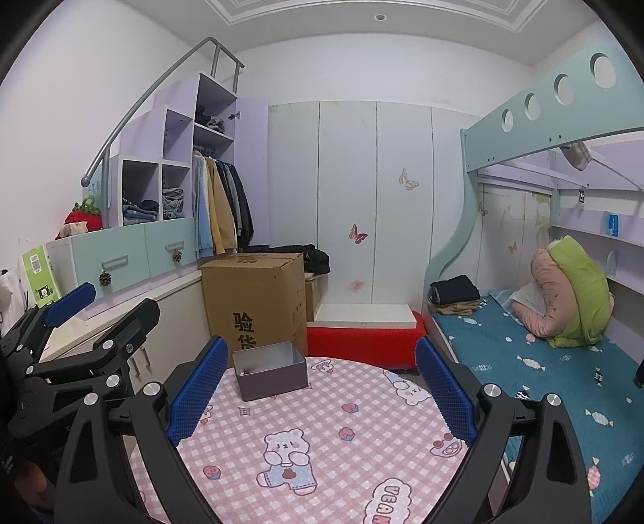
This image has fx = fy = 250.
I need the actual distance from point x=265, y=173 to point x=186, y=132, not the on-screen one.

0.65 metres.

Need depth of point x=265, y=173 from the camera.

1.63 metres.

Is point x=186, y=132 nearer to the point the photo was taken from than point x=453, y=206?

Yes.

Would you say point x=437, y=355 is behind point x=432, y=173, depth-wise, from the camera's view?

No.

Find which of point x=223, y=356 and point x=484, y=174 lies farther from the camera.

Point x=484, y=174.

